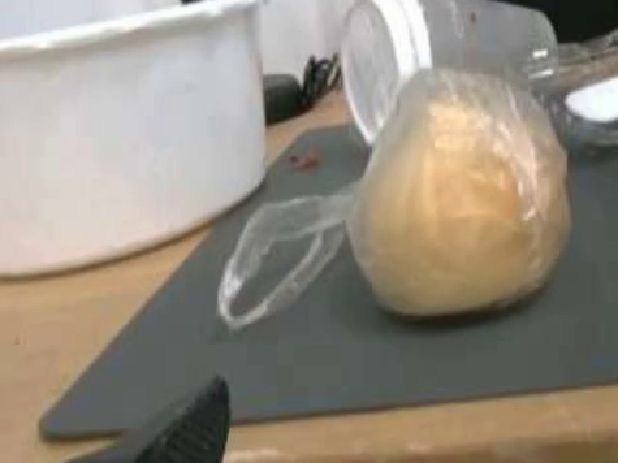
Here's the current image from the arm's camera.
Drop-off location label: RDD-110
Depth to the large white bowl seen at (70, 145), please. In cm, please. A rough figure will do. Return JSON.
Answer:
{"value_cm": 35}
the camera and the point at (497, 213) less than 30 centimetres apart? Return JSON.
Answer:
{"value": true}
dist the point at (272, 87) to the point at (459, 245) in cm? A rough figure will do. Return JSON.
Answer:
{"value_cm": 48}
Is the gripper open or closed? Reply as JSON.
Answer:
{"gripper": "can't tell", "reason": "only a blurry dark part shows at the bottom edge"}
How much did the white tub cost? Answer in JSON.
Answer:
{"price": null, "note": "can't tell from the photo"}
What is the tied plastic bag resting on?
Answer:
A dark grey mat
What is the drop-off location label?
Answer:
RDD-110
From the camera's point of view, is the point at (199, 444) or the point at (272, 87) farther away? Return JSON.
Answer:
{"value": "point at (272, 87)"}
